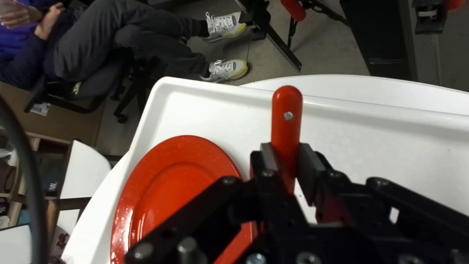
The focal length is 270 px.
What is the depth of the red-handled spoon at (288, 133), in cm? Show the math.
True size ≈ 1.6 cm
Endpoints: (271, 132), (299, 134)
Apparent size = √((299 - 271)² + (134 - 132)²) = 28 px
Depth = focal length · true size / apparent size = 270 · 1.6 / 28 = 15.4 cm
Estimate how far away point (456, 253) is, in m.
0.094
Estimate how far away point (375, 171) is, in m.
0.256
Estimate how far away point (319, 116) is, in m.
0.298
